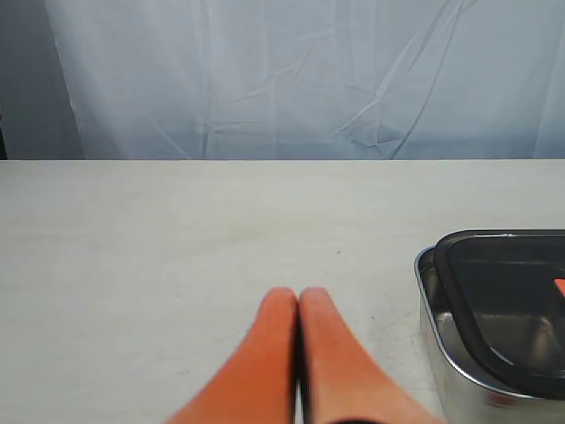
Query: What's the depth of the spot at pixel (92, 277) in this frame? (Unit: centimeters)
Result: It's 46.6 centimeters away.
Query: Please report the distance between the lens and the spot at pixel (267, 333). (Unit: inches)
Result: Its depth is about 3.7 inches.
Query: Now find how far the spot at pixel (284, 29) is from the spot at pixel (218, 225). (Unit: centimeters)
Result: About 29.7 centimeters, straight-line.
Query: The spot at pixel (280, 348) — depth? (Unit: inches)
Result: About 3.5 inches.
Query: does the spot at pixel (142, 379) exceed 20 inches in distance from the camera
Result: no
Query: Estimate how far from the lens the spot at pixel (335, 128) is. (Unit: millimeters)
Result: Depth: 734 millimeters.
